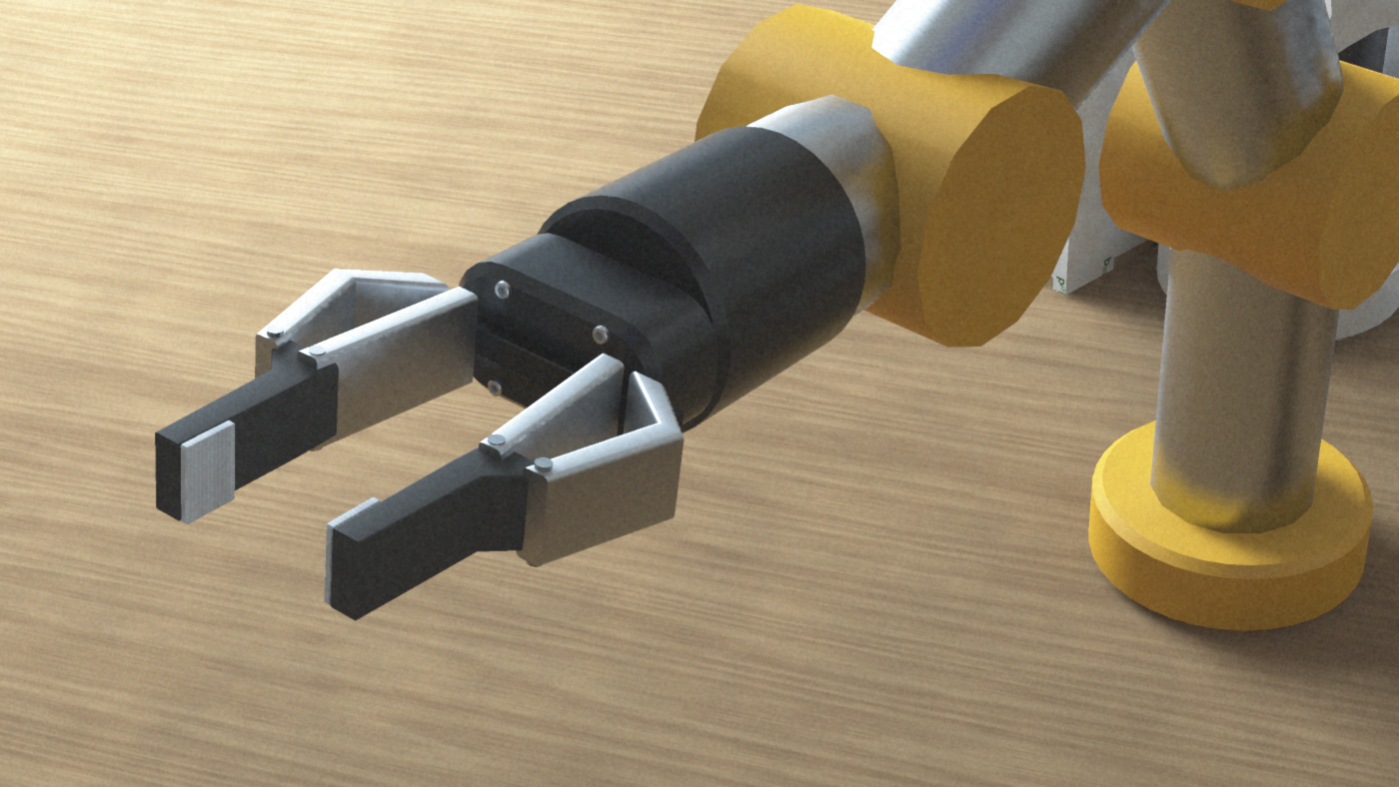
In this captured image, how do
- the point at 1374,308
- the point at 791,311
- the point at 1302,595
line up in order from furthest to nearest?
the point at 1374,308 > the point at 1302,595 > the point at 791,311

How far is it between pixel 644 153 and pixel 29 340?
35.6 cm

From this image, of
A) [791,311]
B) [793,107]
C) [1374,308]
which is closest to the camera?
[791,311]

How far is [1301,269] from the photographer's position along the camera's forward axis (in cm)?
84.1

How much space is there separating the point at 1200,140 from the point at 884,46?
153 mm

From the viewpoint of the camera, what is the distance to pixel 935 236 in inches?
27.71

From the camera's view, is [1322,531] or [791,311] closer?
[791,311]

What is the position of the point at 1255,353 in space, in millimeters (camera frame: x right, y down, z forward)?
(216, -16, 891)

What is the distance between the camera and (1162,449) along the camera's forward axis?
3.112 feet

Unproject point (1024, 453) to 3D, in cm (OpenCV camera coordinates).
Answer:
(14.9, 2.8, 105.2)

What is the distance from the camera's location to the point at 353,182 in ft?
4.228

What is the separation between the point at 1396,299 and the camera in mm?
1126

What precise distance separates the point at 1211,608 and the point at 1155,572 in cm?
2.7

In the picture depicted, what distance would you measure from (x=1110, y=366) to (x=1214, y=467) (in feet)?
0.610

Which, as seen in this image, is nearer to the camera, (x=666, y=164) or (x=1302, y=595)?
(x=666, y=164)

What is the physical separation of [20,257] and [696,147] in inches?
26.20

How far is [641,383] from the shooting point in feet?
1.959

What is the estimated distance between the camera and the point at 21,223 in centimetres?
126.5

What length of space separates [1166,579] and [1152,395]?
167 millimetres

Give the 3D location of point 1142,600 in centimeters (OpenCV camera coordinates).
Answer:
(18.4, 8.6, 95.3)

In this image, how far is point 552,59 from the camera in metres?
1.407

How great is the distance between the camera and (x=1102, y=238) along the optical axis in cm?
116.1

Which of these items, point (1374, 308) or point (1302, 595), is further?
point (1374, 308)
